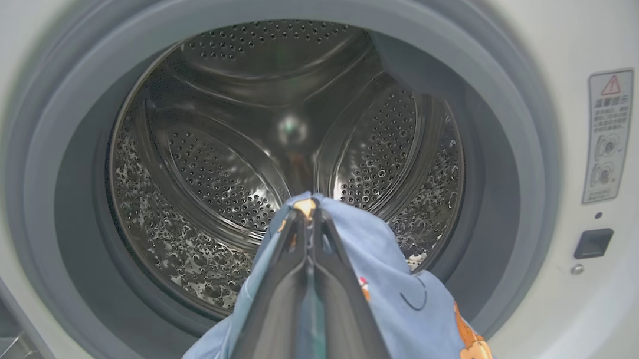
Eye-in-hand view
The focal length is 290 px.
deeper object, the spot at pixel (483, 20) vs the spot at pixel (540, 337): The spot at pixel (540, 337).
range the spot at pixel (483, 20) to the spot at pixel (520, 89): 4.0 cm.
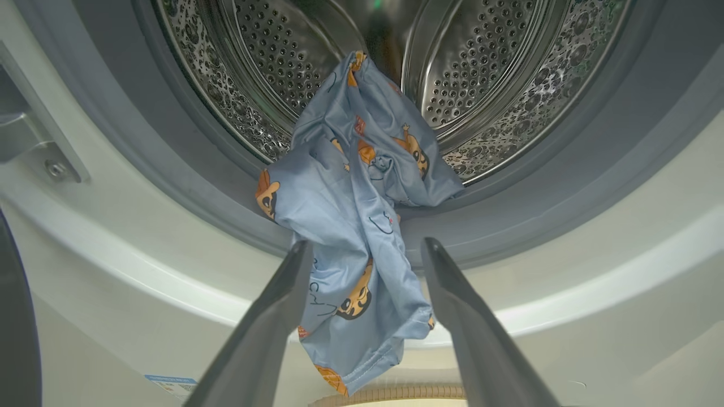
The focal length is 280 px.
deeper object, the light blue garment @ (350, 226) vs the spot at pixel (392, 155): The spot at pixel (392, 155).
range the spot at pixel (372, 249) to the light blue garment @ (350, 226): 2.0 cm.
